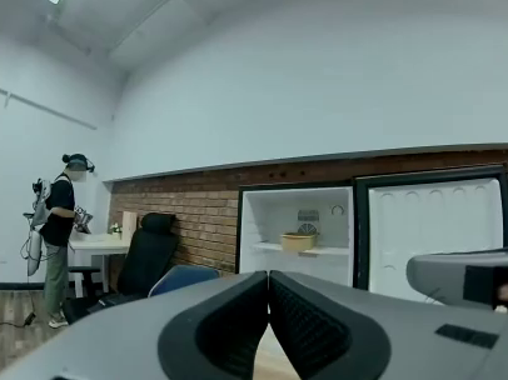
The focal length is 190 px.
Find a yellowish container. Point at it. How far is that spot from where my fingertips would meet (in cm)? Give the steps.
Where the fingertips would meet: pixel (277, 262), depth ≈ 11.0 cm
Yellowish container: pixel (297, 243), depth ≈ 59.9 cm
Forward = object depth - fingertip depth = 59.9 - 11.0 = 48.9 cm
Right of the fingertips ≈ 10.0 cm
Down from the fingertips ≈ 16.9 cm
Straight-line distance = √(forward² + right² + down²) = √(48.9² + 10.0² + 16.9²) = 52.7 cm
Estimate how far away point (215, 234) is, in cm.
124.6
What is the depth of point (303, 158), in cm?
95.6
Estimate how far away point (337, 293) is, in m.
0.08
